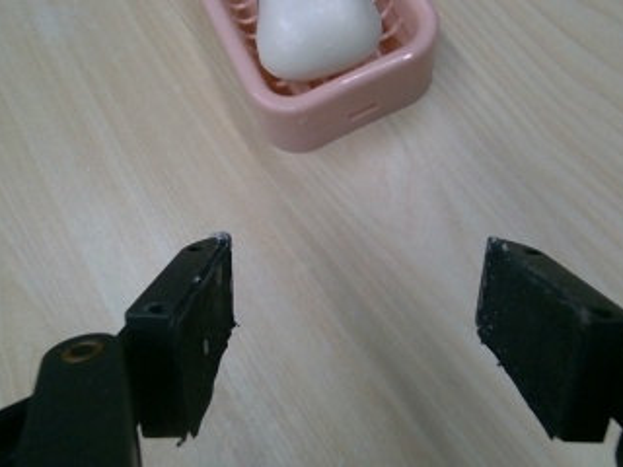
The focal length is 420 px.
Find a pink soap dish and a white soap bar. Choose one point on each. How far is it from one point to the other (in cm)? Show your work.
Pink soap dish: at (308, 111), depth ≈ 17.1 cm
White soap bar: at (316, 34), depth ≈ 16.2 cm
Offset across the image ≈ 2.8 cm
Depth offset = 17.1 − 16.2 = 0.9 cm
Straight-line distance = √(offset across the image² + depth offset²) = √(2.8² + 0.9²) = 2.9 cm
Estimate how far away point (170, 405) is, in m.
0.070
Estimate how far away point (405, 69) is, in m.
0.173
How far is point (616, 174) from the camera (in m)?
0.181
